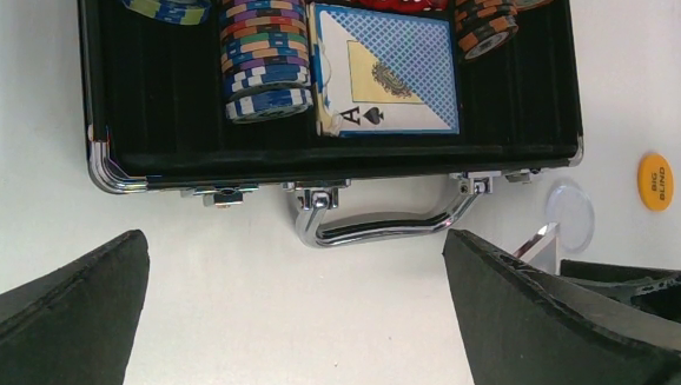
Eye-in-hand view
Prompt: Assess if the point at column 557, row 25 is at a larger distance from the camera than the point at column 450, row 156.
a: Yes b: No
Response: a

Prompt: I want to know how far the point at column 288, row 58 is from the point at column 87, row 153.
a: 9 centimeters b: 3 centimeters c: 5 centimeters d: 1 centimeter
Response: a

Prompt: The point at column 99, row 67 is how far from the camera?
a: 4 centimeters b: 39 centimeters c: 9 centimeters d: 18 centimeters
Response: d

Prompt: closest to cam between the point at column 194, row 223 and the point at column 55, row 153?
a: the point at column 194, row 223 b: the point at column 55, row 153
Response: b

